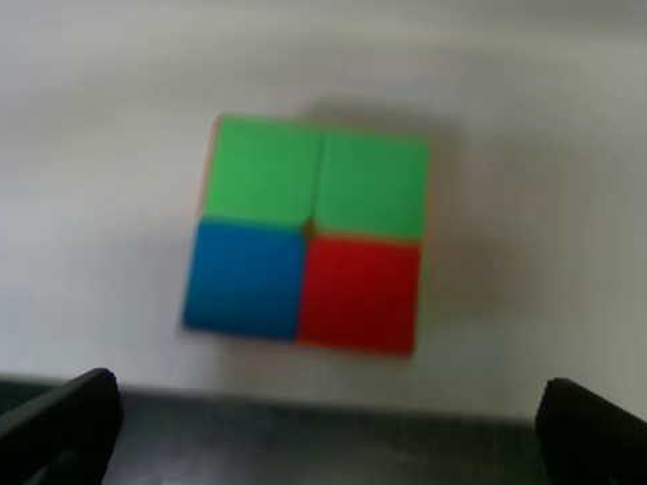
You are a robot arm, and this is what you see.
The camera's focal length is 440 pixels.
Compare the depth of point (475, 72) and point (348, 430). Which is farther? Answer: point (475, 72)
Distance of the white shelf at (547, 160) from camera < 100 millimetres? Reply YES or NO. Answer: NO
Along the viewing direction, how far away is point (144, 445), in millimeters? Answer: 141
